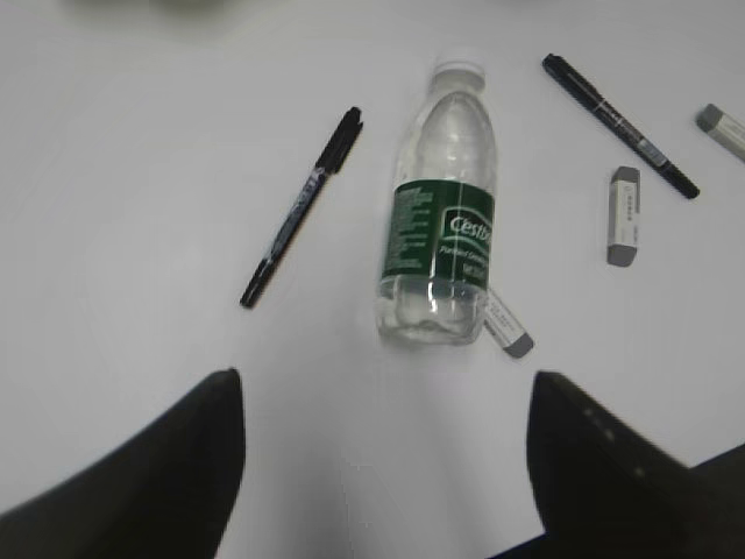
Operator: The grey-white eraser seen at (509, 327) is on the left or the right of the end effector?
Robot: Right
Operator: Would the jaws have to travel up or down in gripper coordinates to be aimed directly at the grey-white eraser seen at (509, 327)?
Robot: Down
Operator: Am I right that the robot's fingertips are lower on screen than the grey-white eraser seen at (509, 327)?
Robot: Yes
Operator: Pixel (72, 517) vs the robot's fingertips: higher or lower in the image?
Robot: Lower
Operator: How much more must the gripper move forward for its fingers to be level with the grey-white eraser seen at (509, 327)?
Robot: 20.6 centimeters
